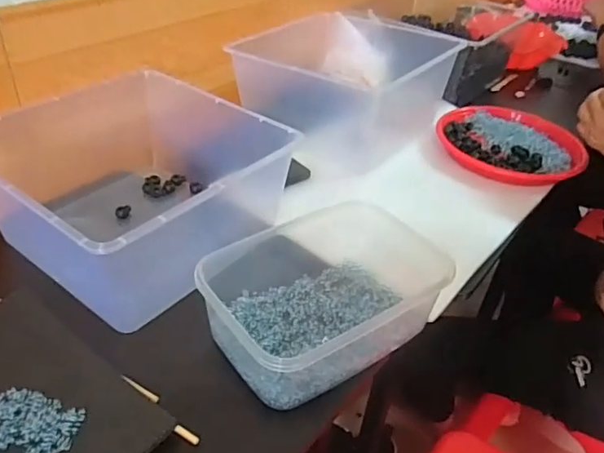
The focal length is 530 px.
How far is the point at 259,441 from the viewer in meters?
0.53

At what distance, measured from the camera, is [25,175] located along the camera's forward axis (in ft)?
2.25

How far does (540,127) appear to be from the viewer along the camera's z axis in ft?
3.14

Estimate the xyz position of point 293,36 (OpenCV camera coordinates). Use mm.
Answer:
(-16, -355, 1001)

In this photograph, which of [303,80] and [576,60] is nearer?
[303,80]

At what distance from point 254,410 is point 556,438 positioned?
95.8 centimetres

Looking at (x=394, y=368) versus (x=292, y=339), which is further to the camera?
(x=394, y=368)

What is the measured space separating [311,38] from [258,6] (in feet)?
0.48

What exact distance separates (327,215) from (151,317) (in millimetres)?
237

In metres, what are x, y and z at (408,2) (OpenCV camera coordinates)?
(0.253, -0.529, 1.280)

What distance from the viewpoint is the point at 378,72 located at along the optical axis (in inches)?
41.39

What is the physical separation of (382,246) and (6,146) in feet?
1.58

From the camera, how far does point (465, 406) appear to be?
3.966 ft

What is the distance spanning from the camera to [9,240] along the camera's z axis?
64.5 centimetres

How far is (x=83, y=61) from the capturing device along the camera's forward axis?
0.70 meters

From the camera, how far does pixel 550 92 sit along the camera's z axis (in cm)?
123.7

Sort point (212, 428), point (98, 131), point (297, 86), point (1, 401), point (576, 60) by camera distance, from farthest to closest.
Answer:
point (576, 60)
point (297, 86)
point (98, 131)
point (212, 428)
point (1, 401)

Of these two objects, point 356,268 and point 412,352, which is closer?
point 356,268

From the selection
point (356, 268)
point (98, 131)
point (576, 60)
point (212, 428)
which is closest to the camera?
point (212, 428)

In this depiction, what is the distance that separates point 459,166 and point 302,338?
46.0cm

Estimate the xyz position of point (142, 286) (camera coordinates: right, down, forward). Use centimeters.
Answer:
(-18.0, 6.8, 58.7)

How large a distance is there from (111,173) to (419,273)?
476 millimetres

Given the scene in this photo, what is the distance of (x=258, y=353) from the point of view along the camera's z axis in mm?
454
